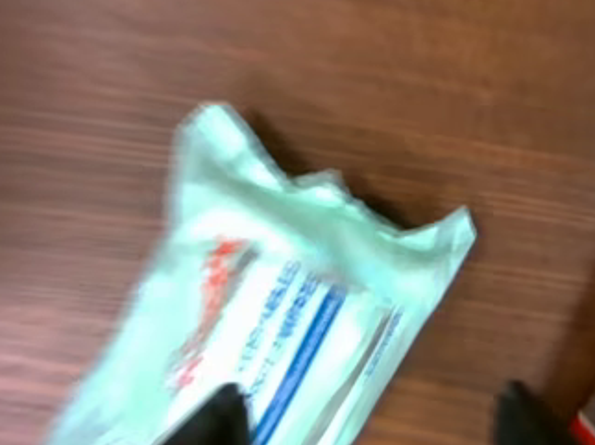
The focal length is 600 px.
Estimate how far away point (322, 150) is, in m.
0.168
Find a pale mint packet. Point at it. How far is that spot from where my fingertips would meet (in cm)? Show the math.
Where the fingertips would meet: pixel (371, 414), depth ≈ 9.5 cm
Pale mint packet: pixel (291, 290), depth ≈ 16.1 cm
Forward = object depth - fingertip depth = 16.1 - 9.5 = 6.6 cm
Right of the fingertips ≈ -2.2 cm
Down from the fingertips ≈ -1.0 cm
Total distance = sqrt(forward^2 + right^2 + down^2) = sqrt(6.6^2 + (-2.2)^2 + (-1.0)^2) = 7.0 cm
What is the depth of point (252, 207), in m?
0.158
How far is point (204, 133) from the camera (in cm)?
16.4
